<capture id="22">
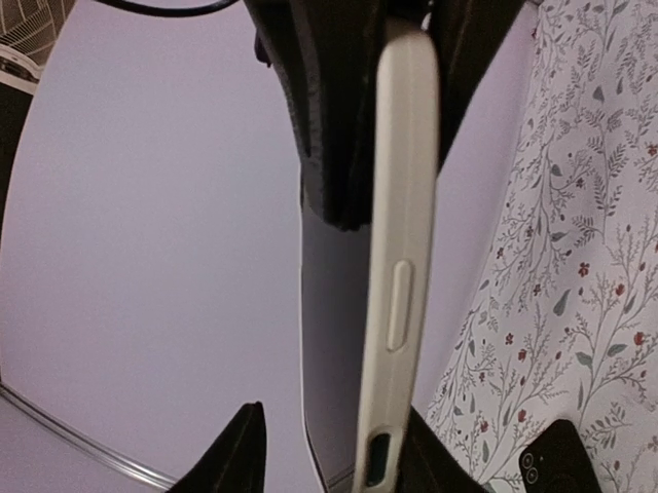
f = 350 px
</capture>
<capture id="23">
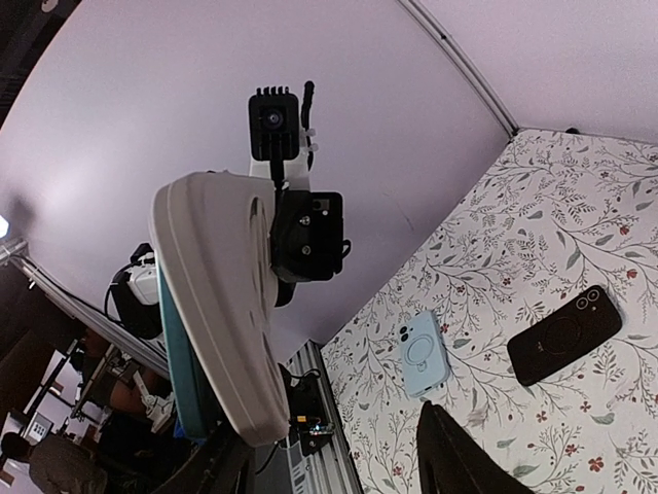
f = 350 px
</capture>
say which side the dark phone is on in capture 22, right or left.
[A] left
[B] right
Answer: B
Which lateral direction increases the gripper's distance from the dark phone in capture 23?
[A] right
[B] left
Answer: B
